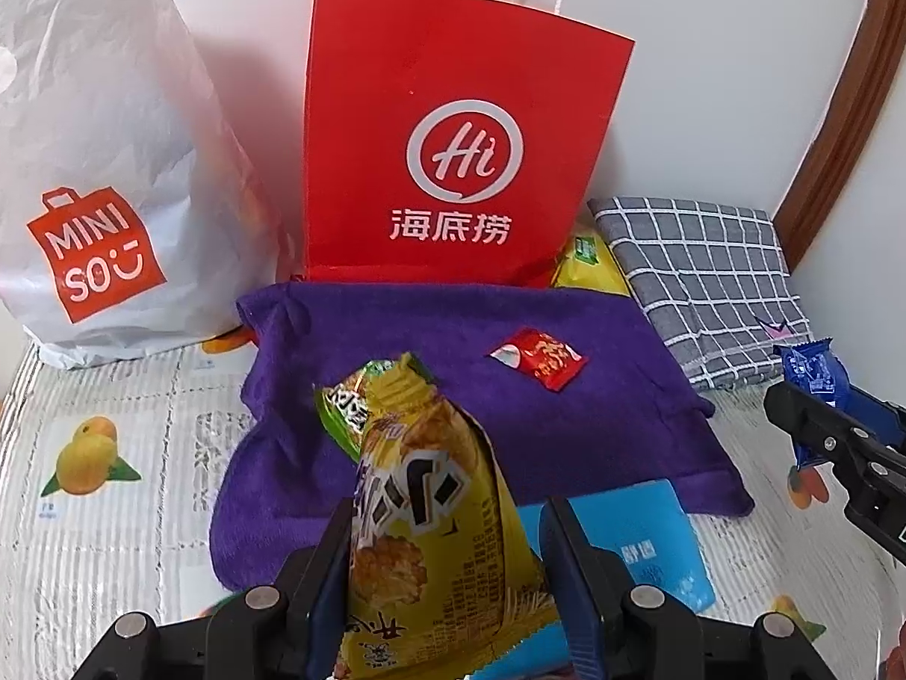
Q1. how long is the small red packet at (540,359)
A rough figure will do. Don't use digits.
A1. Six centimetres.

Q2. Is the yellow snack packet at (432,547) nearer to the camera than the red paper bag, or the other way round?
A2. The yellow snack packet.

Q3. Estimate depth: the small red packet at (540,359). A rough figure will do. Don't use digits.
A3. Thirty-six centimetres.

